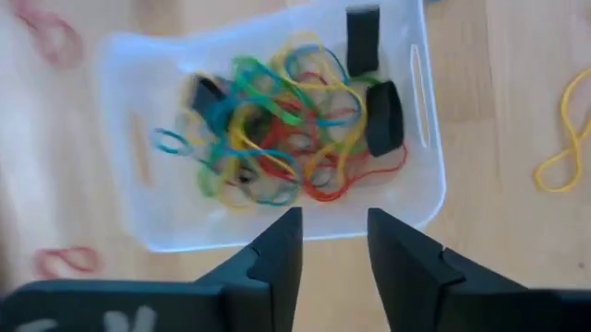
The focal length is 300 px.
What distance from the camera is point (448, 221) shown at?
9.01 inches

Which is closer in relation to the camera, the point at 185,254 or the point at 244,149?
the point at 244,149

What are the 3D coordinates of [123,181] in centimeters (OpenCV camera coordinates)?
(-17.2, 1.1, 29.1)

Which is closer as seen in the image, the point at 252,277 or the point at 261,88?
the point at 252,277

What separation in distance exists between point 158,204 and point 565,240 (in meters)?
0.334

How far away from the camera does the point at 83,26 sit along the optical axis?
0.926 feet

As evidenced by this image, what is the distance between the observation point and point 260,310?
1.99 inches

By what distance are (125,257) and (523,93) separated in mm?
375

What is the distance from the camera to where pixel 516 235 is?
219 mm

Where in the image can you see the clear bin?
[406,198]

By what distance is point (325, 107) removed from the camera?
0.237 meters

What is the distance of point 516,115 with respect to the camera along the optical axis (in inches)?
8.30

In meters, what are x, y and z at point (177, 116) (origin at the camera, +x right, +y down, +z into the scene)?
(-0.109, -0.048, 0.270)

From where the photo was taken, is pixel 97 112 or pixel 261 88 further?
pixel 97 112

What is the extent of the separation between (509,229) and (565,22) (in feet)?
0.479

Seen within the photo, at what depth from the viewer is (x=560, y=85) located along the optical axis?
20.3cm

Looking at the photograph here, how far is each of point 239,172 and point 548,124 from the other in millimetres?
230

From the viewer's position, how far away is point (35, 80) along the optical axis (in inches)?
11.87
